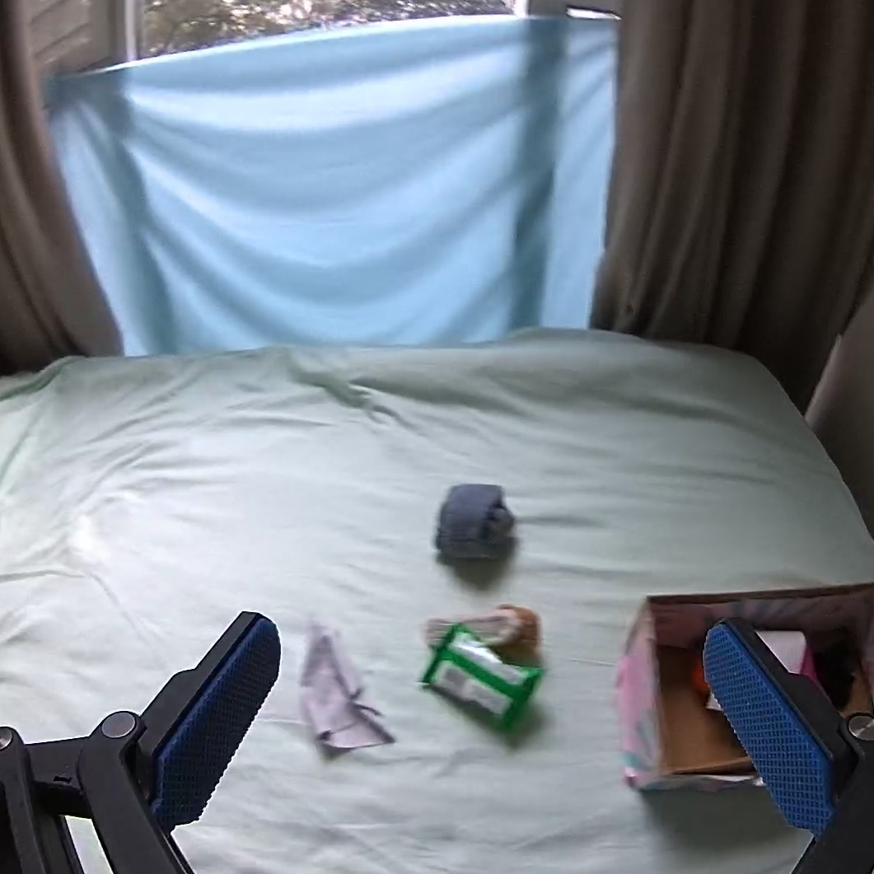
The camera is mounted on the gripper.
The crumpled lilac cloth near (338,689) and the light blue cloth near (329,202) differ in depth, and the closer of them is the crumpled lilac cloth.
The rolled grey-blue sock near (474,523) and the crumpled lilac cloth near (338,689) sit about 9 inches from each other.
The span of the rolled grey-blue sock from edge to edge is 4 inches.
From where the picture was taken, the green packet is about 18 inches away.
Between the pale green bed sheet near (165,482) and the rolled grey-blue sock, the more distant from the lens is the pale green bed sheet.
